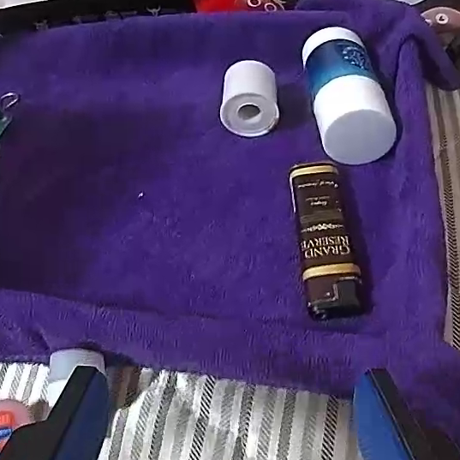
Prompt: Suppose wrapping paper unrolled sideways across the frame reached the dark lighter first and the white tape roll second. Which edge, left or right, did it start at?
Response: Right.

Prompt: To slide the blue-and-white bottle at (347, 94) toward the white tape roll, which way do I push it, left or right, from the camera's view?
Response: Left.

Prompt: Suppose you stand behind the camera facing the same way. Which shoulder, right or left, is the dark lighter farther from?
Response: Left.

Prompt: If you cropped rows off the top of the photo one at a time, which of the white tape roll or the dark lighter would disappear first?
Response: The white tape roll.

